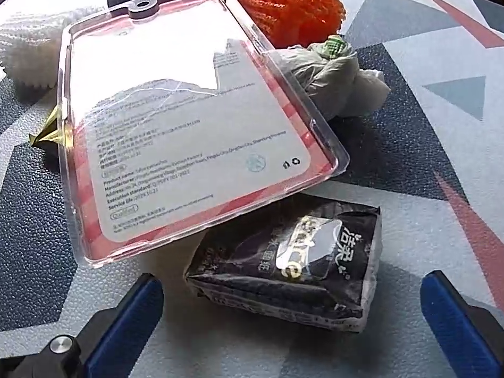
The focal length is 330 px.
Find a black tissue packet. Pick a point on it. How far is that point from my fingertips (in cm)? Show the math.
Where the fingertips would meet: pixel (296, 276), depth ≈ 12.9 cm
Black tissue packet: pixel (300, 259), depth ≈ 11.1 cm
Ahead = object depth - fingertip depth = 11.1 - 12.9 = -1.8 cm
Right of the fingertips ≈ 0.1 cm
Down from the fingertips ≈ -1.1 cm
Total distance = sqrt(ahead^2 + right^2 + down^2) = sqrt((-1.8)^2 + 0.1^2 + (-1.1)^2) = 2.1 cm
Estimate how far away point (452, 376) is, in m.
0.107
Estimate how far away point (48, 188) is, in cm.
14.8
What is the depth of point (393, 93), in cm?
20.0
